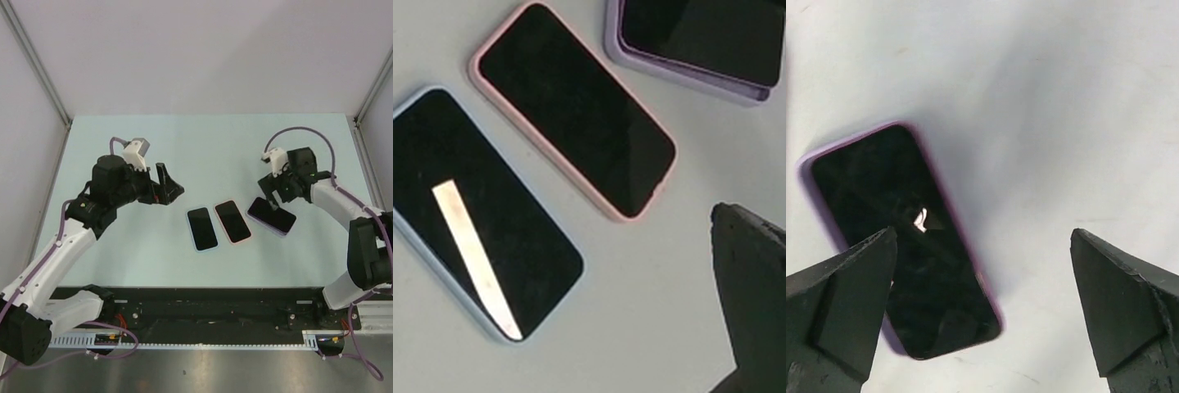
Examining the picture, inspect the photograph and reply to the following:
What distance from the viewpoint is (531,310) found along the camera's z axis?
384mm

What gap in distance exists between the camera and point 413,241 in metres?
0.355

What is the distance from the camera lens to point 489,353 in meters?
0.377

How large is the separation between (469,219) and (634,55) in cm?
16.9

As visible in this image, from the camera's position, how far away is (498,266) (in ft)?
1.233

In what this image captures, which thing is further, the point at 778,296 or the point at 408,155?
the point at 408,155

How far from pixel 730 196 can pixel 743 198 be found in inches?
0.53

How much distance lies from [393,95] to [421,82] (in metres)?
0.019

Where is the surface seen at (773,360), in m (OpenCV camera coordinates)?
(0.032, 0.028, 0.118)

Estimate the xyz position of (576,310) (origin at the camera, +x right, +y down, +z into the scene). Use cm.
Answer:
(-0.9, 7.0, 41.1)

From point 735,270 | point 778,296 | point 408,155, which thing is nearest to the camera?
point 778,296

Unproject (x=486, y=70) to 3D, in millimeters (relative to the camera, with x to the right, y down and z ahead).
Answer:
(-63, -76, 385)

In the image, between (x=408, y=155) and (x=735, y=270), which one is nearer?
(x=735, y=270)

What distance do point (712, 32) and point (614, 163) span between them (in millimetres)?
139

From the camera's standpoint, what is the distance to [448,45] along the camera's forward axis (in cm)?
38.4

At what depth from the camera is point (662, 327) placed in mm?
446

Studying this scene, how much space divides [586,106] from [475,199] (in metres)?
0.100

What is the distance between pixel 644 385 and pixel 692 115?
0.633 ft

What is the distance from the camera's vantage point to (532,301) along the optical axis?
0.385 meters

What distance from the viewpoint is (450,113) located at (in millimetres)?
370

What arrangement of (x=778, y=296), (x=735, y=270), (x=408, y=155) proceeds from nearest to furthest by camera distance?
(x=778, y=296) → (x=735, y=270) → (x=408, y=155)

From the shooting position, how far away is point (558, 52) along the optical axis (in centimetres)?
41.3
